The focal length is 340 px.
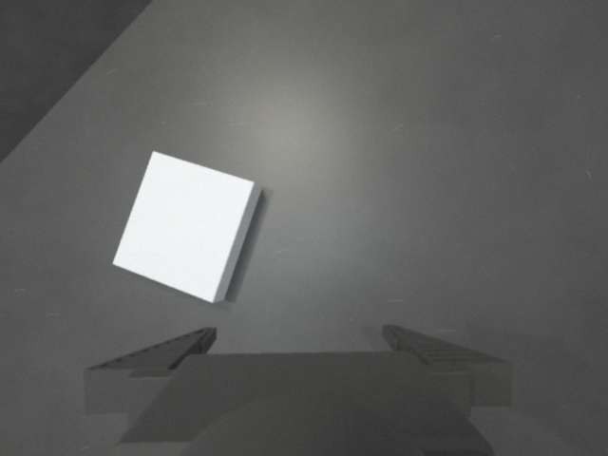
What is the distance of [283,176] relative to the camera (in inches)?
12.34

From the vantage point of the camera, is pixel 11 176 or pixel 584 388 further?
pixel 11 176

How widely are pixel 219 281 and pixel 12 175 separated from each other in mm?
274

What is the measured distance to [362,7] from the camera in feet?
1.04

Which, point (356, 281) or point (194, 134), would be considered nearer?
point (356, 281)

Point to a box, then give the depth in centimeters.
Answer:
(187, 226), 29.6 centimeters

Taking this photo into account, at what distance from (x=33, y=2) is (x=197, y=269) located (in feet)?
1.87

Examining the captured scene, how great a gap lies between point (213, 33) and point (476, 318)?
14.34 inches

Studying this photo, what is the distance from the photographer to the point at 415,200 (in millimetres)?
292

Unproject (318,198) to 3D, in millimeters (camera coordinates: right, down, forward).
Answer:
(13, -27, 306)

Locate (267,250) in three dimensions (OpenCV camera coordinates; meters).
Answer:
(-0.034, 0.021, 0.309)

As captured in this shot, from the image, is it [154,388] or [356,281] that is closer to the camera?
[154,388]

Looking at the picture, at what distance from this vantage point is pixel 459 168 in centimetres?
28.9

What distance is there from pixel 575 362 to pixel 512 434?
74 millimetres

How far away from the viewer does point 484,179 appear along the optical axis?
0.28 m

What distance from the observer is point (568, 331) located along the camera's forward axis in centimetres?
26.4

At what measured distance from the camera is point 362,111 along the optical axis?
1.010 feet

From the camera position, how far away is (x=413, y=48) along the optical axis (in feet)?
1.00
